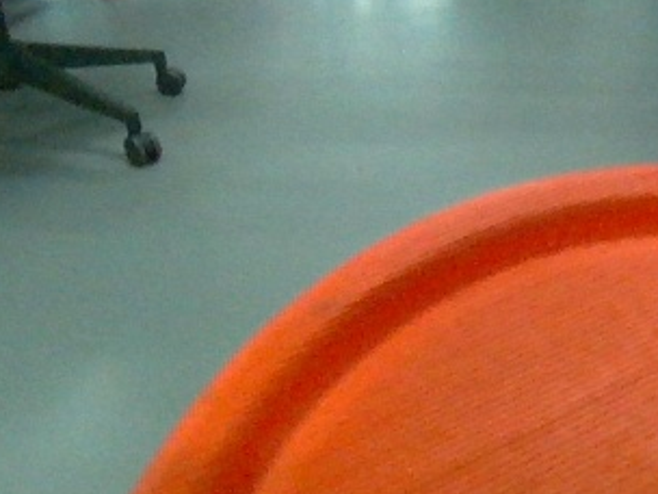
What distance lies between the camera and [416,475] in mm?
96

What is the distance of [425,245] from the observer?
0.367 ft

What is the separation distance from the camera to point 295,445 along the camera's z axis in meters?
0.10

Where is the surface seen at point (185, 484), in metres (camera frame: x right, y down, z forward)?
(-0.016, 0.027, 0.101)

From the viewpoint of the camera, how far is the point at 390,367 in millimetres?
106

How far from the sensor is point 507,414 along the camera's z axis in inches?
3.86

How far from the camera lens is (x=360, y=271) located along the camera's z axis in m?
0.11

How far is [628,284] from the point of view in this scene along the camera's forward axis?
104mm

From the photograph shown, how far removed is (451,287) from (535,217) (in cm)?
1.4

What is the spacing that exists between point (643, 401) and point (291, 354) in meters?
0.04

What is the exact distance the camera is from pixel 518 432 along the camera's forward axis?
3.80 inches

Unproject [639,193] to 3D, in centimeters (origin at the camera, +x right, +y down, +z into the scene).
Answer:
(4.0, -0.7, 10.9)

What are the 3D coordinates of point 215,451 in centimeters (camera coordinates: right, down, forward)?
(-1.3, 2.3, 10.2)

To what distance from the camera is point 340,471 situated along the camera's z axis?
0.325ft

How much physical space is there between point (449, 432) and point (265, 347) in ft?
0.08
